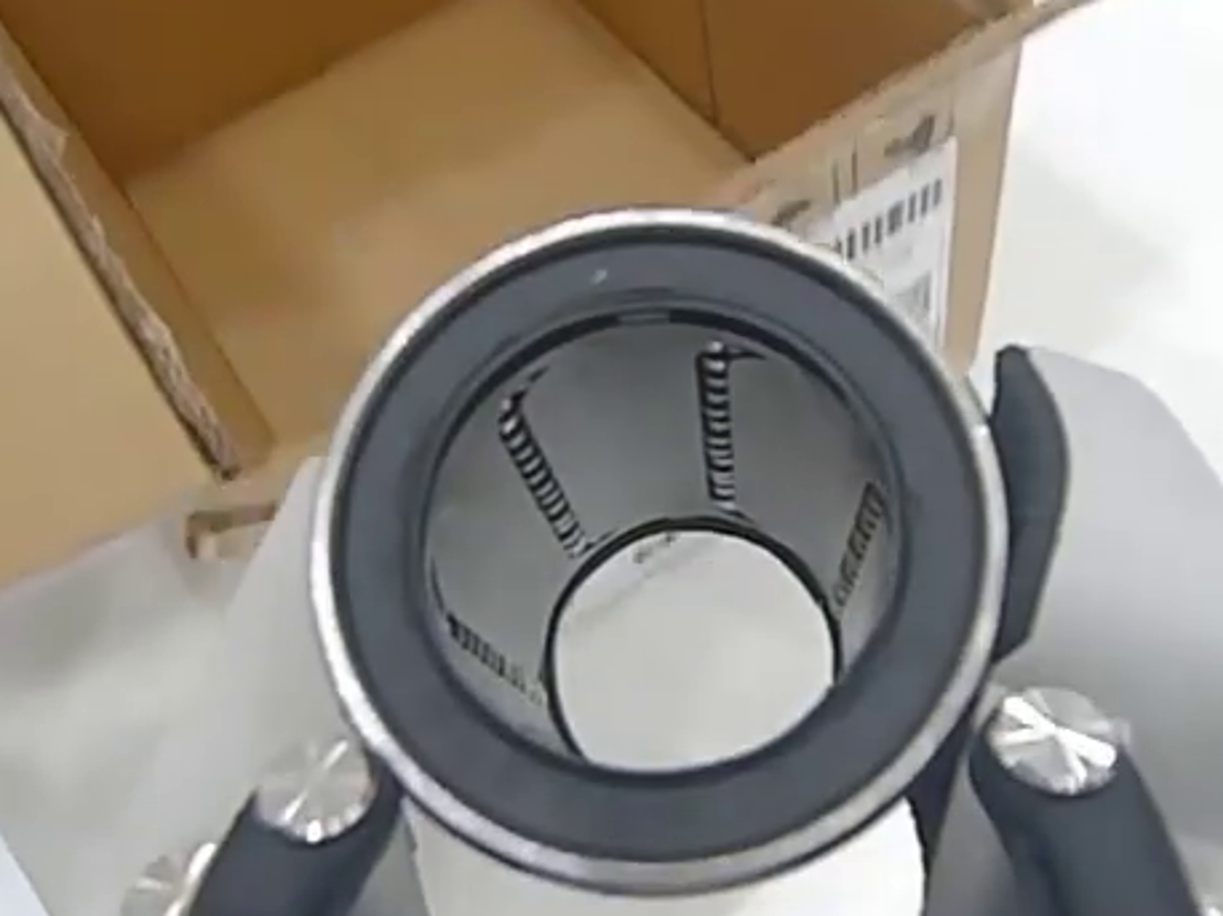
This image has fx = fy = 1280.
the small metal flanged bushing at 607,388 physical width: 5 cm
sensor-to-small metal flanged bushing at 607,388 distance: 11 cm
